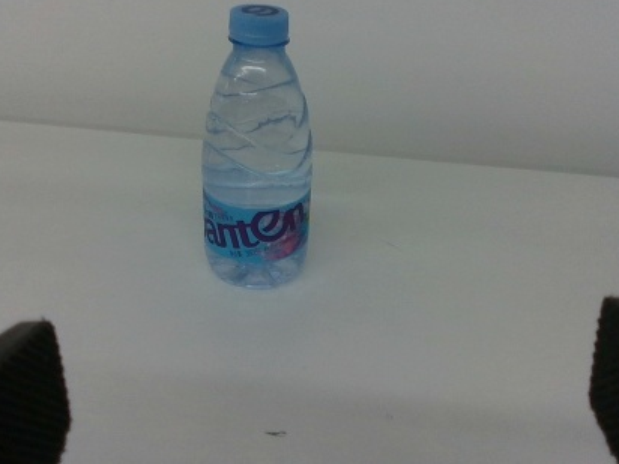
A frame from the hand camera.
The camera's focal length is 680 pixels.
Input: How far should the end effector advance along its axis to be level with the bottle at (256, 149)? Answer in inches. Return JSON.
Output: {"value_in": 9.6}
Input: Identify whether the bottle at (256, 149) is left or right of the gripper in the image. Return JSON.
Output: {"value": "left"}
